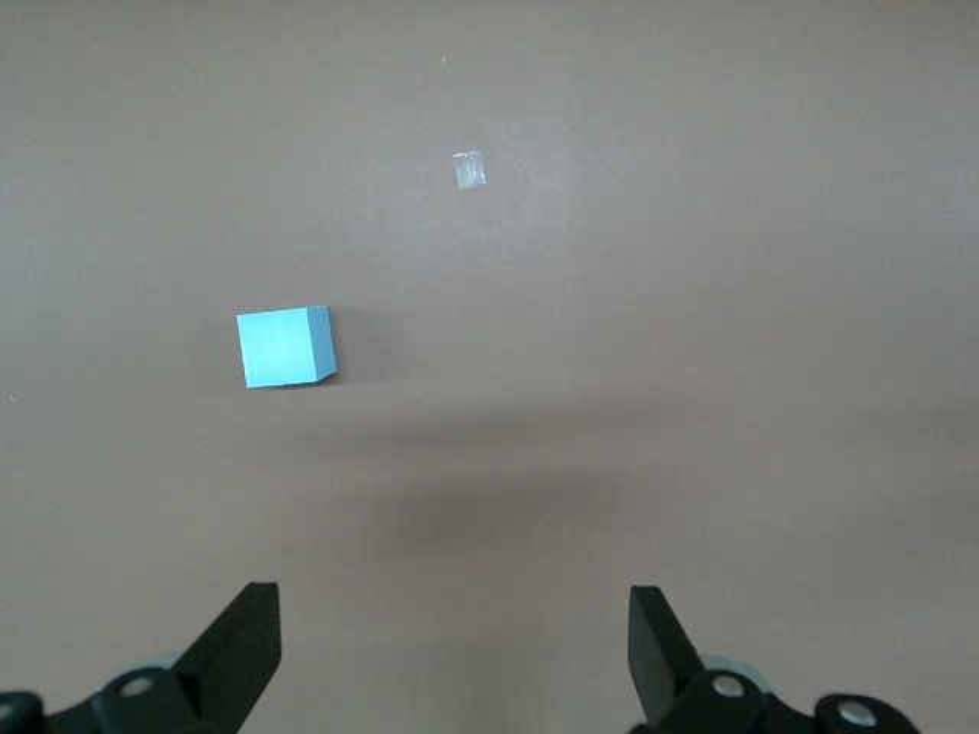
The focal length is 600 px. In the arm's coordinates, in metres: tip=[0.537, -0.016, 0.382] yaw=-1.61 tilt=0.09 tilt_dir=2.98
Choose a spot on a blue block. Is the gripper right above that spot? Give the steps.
Blue block: at (286, 344)
Going straight down, the gripper lands at: (487, 368)
Gap right in the picture ~ -0.163 m
Gap up in the picture ~ 0.032 m
Picture right, in the arm's axes = (cos(yaw), sin(yaw)) = (cos(-1.61), sin(-1.61)) = (-0.039, -0.999)
Picture up, in the arm's axes = (-sin(yaw), cos(yaw)) = (0.999, -0.039)
Move = gap right * picture right + gap up * picture up = -0.163 * (-0.039, -0.999) + 0.032 * (0.999, -0.039) = (0.038, 0.162) m
New position = tip + move = (0.537, -0.016) + (0.038, 0.162) = (0.575, 0.146) m
Length of the move = sqrt(0.038**2 + 0.162**2) = 0.166 m
Lined up (within 0.02 m)? 0.166 >= 0.02, so no
